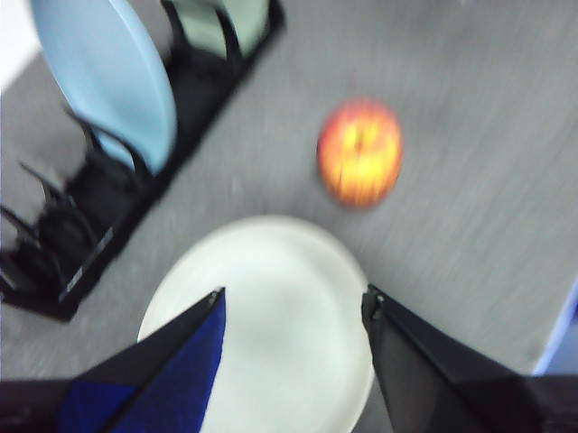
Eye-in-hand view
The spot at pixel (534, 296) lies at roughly 29.2 centimetres from the camera.
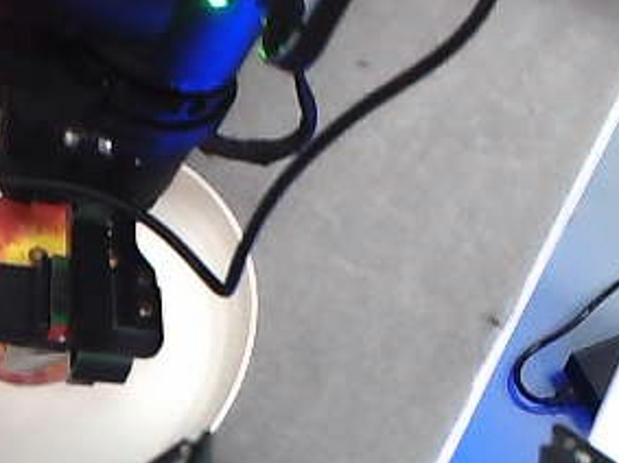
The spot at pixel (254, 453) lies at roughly 41.7 centimetres from the camera.
